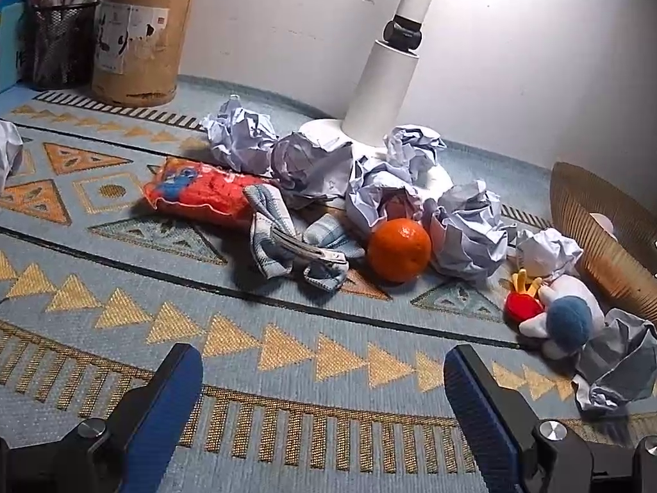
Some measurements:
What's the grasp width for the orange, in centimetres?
3.8 cm.
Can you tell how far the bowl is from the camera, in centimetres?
24.9 cm.
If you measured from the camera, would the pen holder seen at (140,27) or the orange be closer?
The orange.
